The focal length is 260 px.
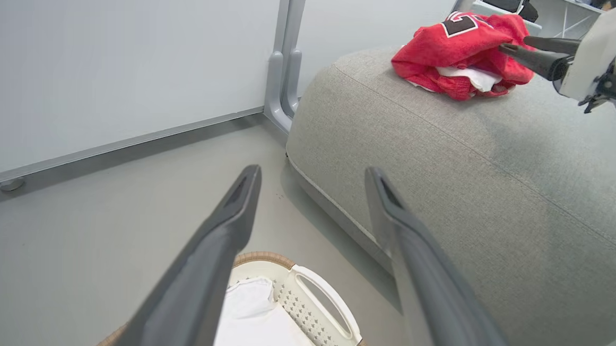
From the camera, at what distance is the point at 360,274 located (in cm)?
52.3

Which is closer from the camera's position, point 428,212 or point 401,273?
point 401,273

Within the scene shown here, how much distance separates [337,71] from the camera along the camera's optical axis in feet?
1.45

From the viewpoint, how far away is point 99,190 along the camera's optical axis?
1.701 feet

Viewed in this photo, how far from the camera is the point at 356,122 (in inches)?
15.93

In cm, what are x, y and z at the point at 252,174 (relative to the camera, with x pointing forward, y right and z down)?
(10.3, -2.2, 0.0)

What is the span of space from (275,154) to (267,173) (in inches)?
3.13

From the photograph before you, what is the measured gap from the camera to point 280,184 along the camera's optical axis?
65.2 cm

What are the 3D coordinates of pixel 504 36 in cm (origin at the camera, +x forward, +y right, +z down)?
(32.4, 25.5, -17.8)

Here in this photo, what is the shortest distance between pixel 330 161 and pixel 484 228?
24.8 cm

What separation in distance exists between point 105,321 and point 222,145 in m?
0.46

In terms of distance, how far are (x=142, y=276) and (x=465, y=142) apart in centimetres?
54.0

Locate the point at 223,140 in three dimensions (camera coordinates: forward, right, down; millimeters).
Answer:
(721, -238, -92)

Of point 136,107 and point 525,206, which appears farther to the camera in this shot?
point 136,107

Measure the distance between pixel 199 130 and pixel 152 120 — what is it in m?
0.18

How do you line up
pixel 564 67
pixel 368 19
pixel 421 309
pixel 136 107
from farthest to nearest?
pixel 368 19 > pixel 136 107 > pixel 564 67 > pixel 421 309

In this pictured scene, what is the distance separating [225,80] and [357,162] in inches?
15.68

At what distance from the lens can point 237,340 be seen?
0.35 m

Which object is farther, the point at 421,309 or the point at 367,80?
the point at 367,80

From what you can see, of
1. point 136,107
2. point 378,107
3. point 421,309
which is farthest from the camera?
point 136,107

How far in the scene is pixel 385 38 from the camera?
95.5 centimetres

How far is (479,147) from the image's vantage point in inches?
12.88

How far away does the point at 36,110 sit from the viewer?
403 mm
